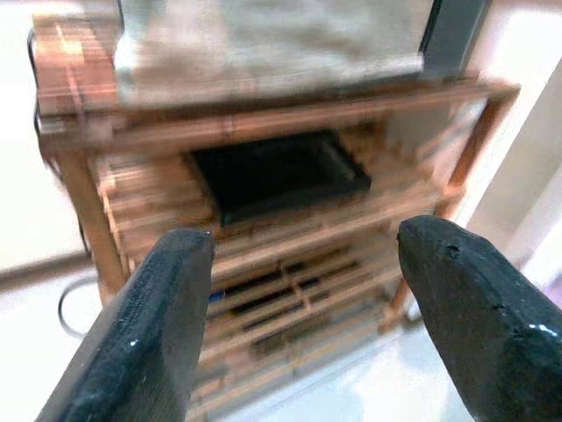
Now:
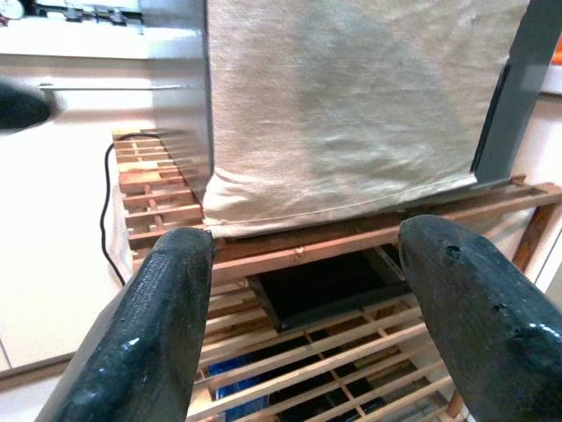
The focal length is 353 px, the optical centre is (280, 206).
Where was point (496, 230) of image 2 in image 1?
[445, 128]
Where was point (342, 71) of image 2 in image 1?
out of view
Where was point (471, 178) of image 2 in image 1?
[420, 62]
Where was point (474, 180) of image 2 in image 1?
[423, 65]
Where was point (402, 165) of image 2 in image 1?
[341, 36]
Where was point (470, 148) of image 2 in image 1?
[419, 22]
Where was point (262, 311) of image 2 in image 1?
[207, 208]
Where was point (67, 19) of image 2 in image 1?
out of view
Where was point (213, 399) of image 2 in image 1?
hidden
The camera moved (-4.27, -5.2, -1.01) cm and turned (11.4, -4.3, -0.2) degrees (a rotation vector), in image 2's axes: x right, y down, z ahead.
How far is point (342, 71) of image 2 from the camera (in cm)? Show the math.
Same point in image 1: out of view, so can't triangulate
Depth ≈ 29.8 cm
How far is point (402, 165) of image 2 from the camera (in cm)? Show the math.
Same point in image 1: (341, 36)
Lens distortion: small
Without the rotation = (341, 36) rotated by (-11.4, 4.3, 0.2) degrees = (364, 114)
Parallax in y = 114 - 165 = -51 px
Pixels from centre = 114 - 206 = -92 px
Depth = (focal length * move down - pixels from centre * move ahead) / parallax = (353 * (-5.2) - (-92) * (-1.01)) / (-51) = (-1835.6 - 92.92) / (-51) = -1928.52 / (-51) = 37.8 cm
